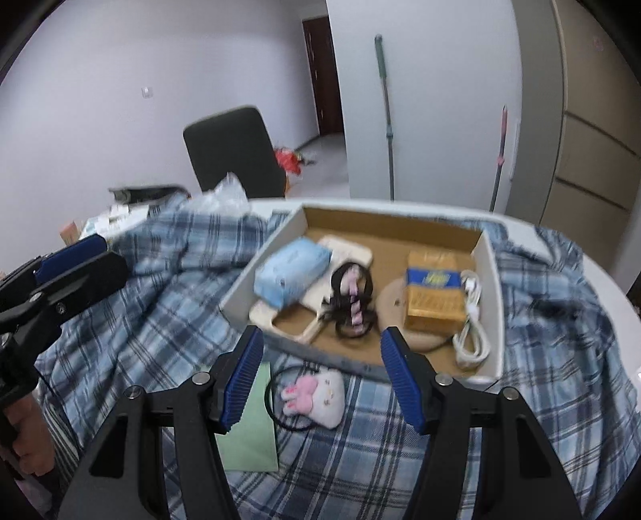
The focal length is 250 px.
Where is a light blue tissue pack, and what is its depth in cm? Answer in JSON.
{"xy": [288, 273], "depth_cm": 22.8}
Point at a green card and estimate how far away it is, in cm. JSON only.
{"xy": [248, 448], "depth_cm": 14.6}
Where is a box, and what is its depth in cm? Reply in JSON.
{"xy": [390, 237], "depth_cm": 30.0}
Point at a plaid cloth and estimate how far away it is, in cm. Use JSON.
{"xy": [161, 331], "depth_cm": 24.7}
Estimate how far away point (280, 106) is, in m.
2.611
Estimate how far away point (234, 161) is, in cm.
93.8
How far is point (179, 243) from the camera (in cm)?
29.8
